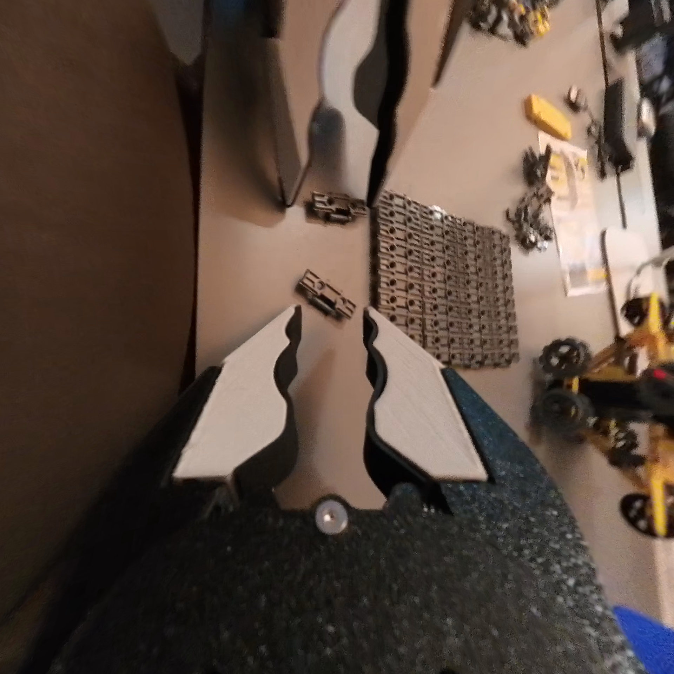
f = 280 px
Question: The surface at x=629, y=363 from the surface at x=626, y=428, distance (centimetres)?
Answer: 6.9 cm

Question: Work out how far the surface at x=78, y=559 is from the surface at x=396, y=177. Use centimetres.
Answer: 25.6 cm

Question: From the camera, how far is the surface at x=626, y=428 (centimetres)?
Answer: 28.6 cm

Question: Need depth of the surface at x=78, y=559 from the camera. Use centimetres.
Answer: 9.0 cm

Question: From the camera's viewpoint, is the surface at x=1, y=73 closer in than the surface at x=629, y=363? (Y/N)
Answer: Y

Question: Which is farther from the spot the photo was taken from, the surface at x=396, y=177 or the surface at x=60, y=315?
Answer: the surface at x=396, y=177

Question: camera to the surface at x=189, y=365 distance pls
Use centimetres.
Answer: 13.5 cm

